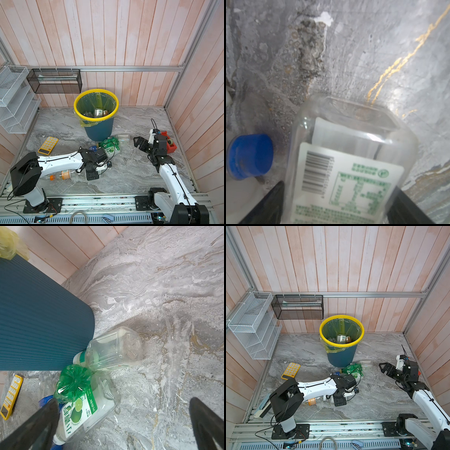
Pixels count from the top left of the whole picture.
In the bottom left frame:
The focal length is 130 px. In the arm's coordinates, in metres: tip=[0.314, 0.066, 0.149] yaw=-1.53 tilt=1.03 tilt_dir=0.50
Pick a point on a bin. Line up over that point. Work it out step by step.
Bin: at (5, 316)
Going straight down, the gripper lands at: (176, 397)
Offset right in the picture ~ -0.178 m
Offset up in the picture ~ 0.105 m
Picture right, in the arm's axes = (cos(yaw), sin(yaw)) = (cos(-1.53), sin(-1.53)) = (0.041, -0.999)
Picture up, in the arm's axes = (-sin(yaw), cos(yaw)) = (0.999, 0.041)
Move = offset right * picture right + offset up * picture up = -0.178 * (0.041, -0.999) + 0.105 * (0.999, 0.041) = (0.098, 0.182) m
New position = tip + move = (0.314, 0.066) + (0.098, 0.182) = (0.412, 0.248) m
Length of the move = sqrt(0.098**2 + 0.182**2) = 0.207 m
Lined up before the move (within 0.02 m)? 0.207 >= 0.02, so no
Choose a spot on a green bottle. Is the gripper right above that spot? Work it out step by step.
Green bottle: at (72, 383)
Going straight down, the gripper lands at: (176, 397)
Offset right in the picture ~ -0.139 m
Offset up in the picture ~ 0.021 m
Picture right, in the arm's axes = (cos(yaw), sin(yaw)) = (cos(-1.53), sin(-1.53)) = (0.041, -0.999)
Picture up, in the arm's axes = (-sin(yaw), cos(yaw)) = (0.999, 0.041)
Move = offset right * picture right + offset up * picture up = -0.139 * (0.041, -0.999) + 0.021 * (0.999, 0.041) = (0.015, 0.140) m
New position = tip + move = (0.314, 0.066) + (0.015, 0.140) = (0.329, 0.206) m
Length of the move = sqrt(0.015**2 + 0.140**2) = 0.141 m
Lined up (within 0.02 m)? 0.141 >= 0.02, so no
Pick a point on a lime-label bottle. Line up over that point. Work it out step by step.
Lime-label bottle: at (84, 416)
Going straight down, the gripper lands at: (176, 397)
Offset right in the picture ~ -0.150 m
Offset up in the picture ~ -0.029 m
Picture right, in the arm's axes = (cos(yaw), sin(yaw)) = (cos(-1.53), sin(-1.53)) = (0.041, -0.999)
Picture up, in the arm's axes = (-sin(yaw), cos(yaw)) = (0.999, 0.041)
Move = offset right * picture right + offset up * picture up = -0.150 * (0.041, -0.999) + (-0.029) * (0.999, 0.041) = (-0.035, 0.149) m
New position = tip + move = (0.314, 0.066) + (-0.035, 0.149) = (0.279, 0.215) m
Length of the move = sqrt((-0.035)**2 + 0.149**2) = 0.153 m
Lined up before the move (within 0.02 m)? 0.153 >= 0.02, so no
